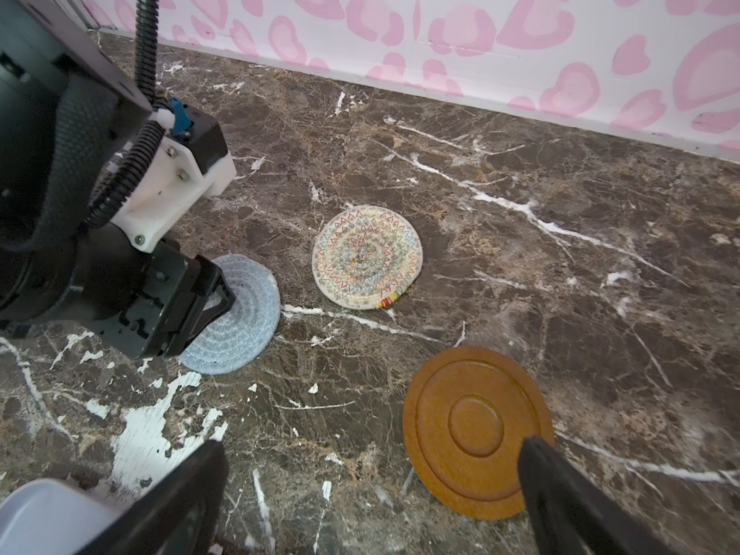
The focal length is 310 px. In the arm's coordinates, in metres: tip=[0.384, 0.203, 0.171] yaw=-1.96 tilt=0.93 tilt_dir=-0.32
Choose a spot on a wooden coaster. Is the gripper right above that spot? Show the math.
Wooden coaster: pixel (472, 403)
Where the gripper would land: (386, 447)
Error right in the image ~ 0.068 m
Error up in the image ~ 0.028 m
Image right, in the arm's axes = (cos(yaw), sin(yaw)) = (cos(-1.96), sin(-1.96)) = (-0.379, -0.925)
Image up, in the arm's axes = (-sin(yaw), cos(yaw)) = (0.925, -0.379)
Move = error right * image right + error up * image up = 0.068 * (-0.379, -0.925) + 0.028 * (0.925, -0.379) = (0.000, -0.074) m
New position = tip + move = (0.384, 0.203) + (0.000, -0.074) = (0.384, 0.129) m
Length of the move = sqrt(0.000**2 + (-0.074)**2) = 0.074 m
Lined up (within 0.02 m)? 0.074 >= 0.02, so no
